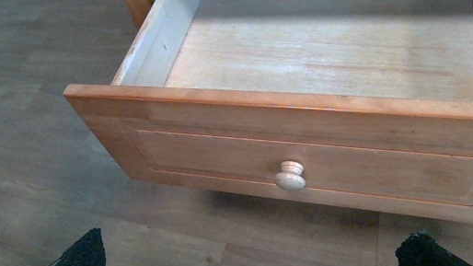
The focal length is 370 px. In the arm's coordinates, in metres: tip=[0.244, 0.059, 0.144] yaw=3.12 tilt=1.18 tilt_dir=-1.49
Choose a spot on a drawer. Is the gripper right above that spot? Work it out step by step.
Drawer: at (291, 155)
Going straight down, the gripper lands: below the picture
Gap right in the picture ≈ 0.018 m
Gap up in the picture ≈ 0.132 m
Picture right, in the arm's axes = (cos(yaw), sin(yaw)) = (cos(3.12), sin(3.12)) = (-1.000, 0.022)
Picture up, in the arm's axes = (-sin(yaw), cos(yaw)) = (-0.022, -1.000)
Move = gap right * picture right + gap up * picture up = 0.018 * (-1.000, 0.022) + 0.132 * (-0.022, -1.000) = (-0.021, -0.132) m
Target = tip + move = (0.244, 0.059) + (-0.021, -0.132) = (0.223, -0.073) m
Distance to move = sqrt((-0.021)^2 + (-0.132)^2) = 0.134 m
Lined up (within 0.02 m)? 0.134 >= 0.02, so no
